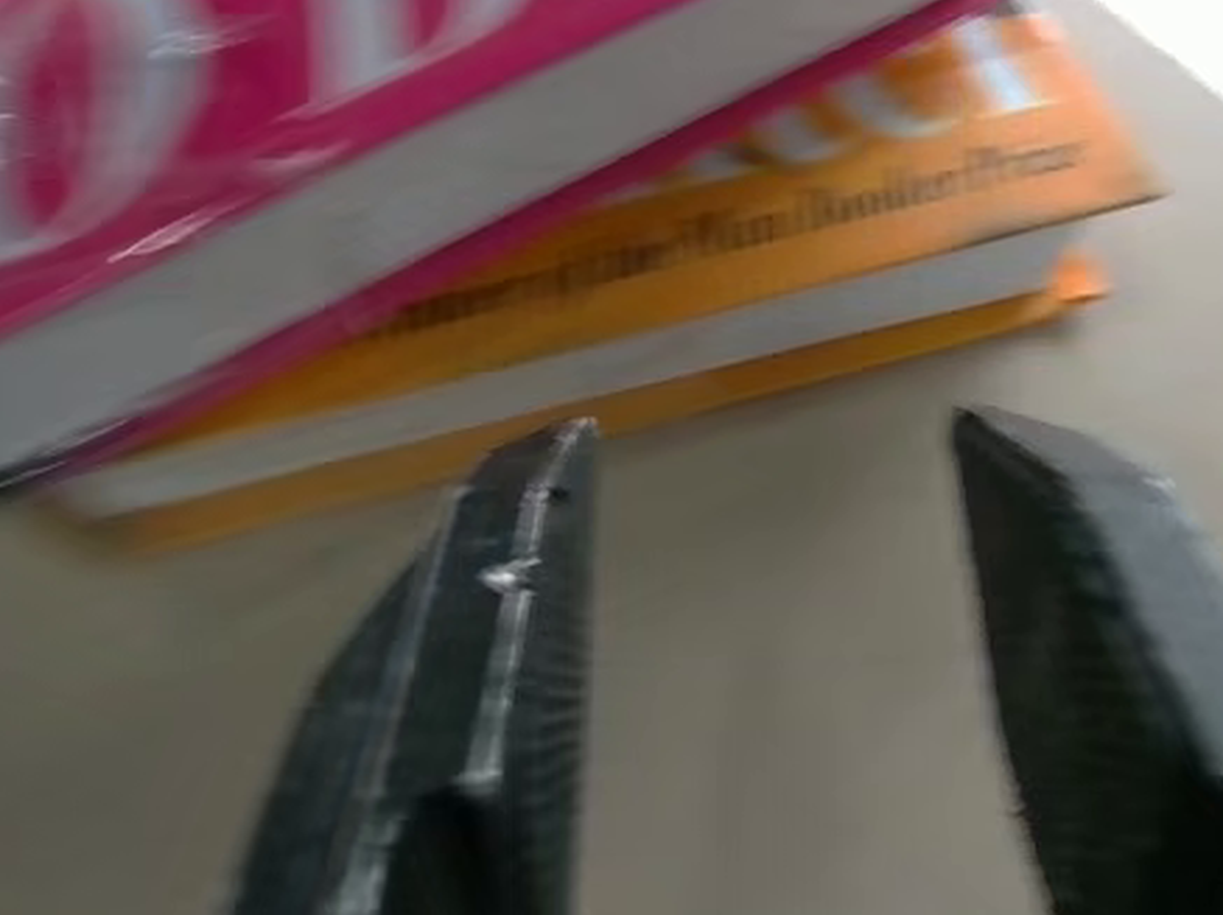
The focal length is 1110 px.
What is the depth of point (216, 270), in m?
0.107
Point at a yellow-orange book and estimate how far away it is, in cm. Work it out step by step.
Pixel: (896, 216)
Opposite edges: (240, 530), (1114, 120)
Span in pixels = √((1114 - 240)² + (530 - 120)²) = 965 px
True span ≈ 12.9 cm
Distance from the camera = focal length · true span / span in pixels = 1110 · 12.9 / 965 = 14.8 cm
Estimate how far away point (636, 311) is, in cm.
13.2
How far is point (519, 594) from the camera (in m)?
0.069
